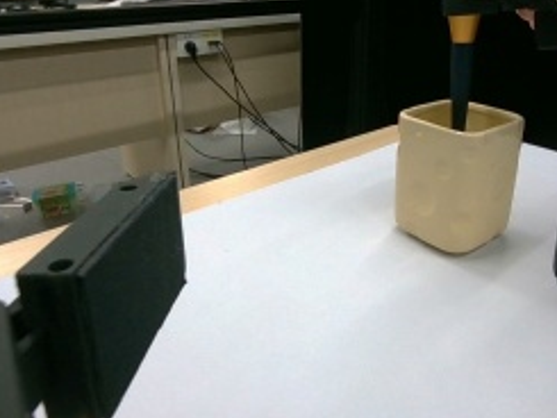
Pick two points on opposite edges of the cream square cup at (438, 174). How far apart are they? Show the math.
Actual span ~ 9.8 cm
Opposite edges: (396, 169), (513, 185)
Span in the image = sqrt((513 - 396)**2 + (185 - 169)**2) = 118 px
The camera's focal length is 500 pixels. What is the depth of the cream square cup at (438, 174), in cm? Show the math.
Depth = focal length * actual span / span in the image = 500 * 9.8 / 118 = 41.5 cm
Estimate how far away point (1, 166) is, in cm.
141.6
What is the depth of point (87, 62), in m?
1.461
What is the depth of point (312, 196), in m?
0.520
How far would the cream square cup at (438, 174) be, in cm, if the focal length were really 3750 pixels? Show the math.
Depth = focal length * actual span / span in the image = 3750 * 9.8 / 118 = 311.4 cm
